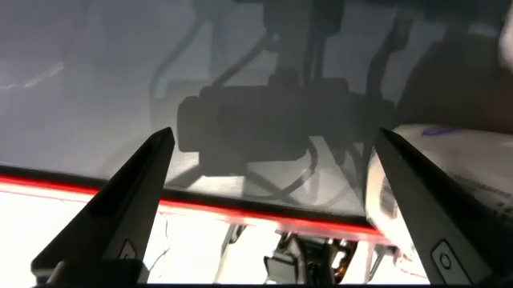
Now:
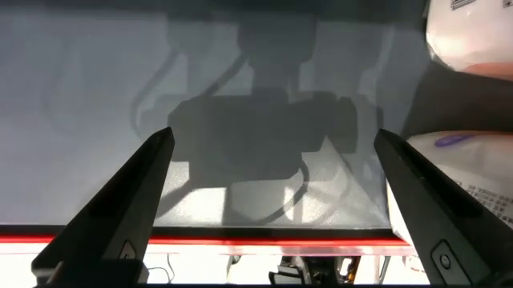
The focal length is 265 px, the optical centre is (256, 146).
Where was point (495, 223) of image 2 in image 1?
on the gripper
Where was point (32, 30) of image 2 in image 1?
out of view
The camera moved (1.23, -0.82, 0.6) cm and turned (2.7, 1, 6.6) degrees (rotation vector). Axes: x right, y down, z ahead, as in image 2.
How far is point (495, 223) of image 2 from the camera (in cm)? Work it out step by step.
Same point in image 1: it moves with the camera, so can't triangulate
Depth by eye ≈ 7.5 cm
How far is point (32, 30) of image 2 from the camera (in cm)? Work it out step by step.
Same point in image 1: out of view, so can't triangulate
Depth by eye ≈ 14.7 cm
